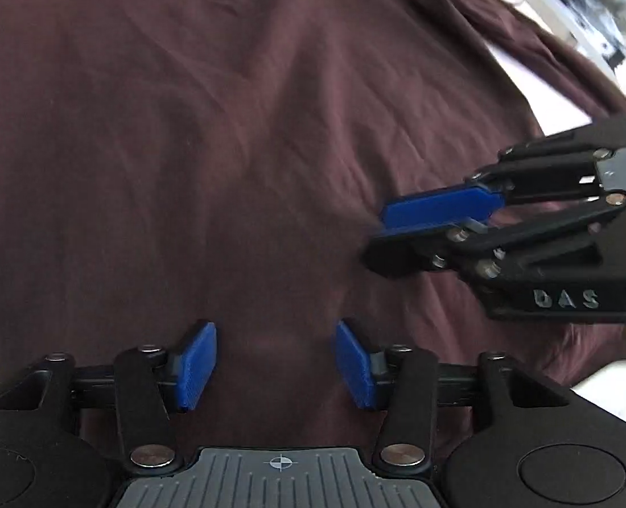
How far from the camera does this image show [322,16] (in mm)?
249

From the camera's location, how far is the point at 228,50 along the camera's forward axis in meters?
0.212

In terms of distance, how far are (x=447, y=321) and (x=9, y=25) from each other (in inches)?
11.13

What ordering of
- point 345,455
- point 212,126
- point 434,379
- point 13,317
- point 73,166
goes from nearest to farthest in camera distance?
point 345,455
point 434,379
point 13,317
point 73,166
point 212,126

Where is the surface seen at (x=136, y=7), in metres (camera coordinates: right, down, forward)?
(-0.102, -0.144, 0.205)

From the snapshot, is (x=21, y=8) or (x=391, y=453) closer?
(x=391, y=453)

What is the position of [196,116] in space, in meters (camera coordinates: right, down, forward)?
(-0.055, -0.065, 0.190)

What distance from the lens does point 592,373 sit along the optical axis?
22.2 cm

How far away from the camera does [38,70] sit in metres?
0.171

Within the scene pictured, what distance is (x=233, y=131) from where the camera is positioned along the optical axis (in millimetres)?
193

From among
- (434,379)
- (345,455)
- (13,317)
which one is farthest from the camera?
(13,317)

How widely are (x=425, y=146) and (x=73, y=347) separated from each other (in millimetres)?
206

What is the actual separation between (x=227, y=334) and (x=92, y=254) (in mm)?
63

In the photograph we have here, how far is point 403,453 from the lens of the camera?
6.6cm

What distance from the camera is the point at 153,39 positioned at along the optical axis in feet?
0.659

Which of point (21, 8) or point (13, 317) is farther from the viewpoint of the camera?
point (21, 8)

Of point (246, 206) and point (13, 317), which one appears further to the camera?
point (246, 206)

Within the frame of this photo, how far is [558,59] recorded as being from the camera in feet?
1.151

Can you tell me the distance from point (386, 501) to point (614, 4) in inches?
28.59

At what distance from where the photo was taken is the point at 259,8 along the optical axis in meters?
0.234

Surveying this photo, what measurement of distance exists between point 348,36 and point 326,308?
0.589 ft

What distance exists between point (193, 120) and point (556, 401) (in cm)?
18.2

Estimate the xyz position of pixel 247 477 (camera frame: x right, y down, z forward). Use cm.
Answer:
(-0.9, 3.4, 5.9)
